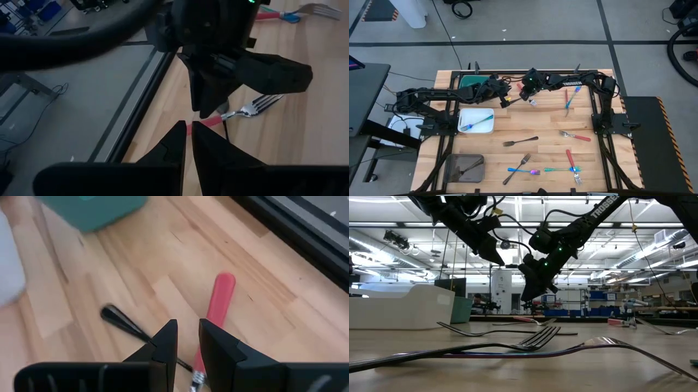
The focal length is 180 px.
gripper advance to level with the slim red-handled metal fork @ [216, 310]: 52mm.
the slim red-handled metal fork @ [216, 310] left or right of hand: Right.
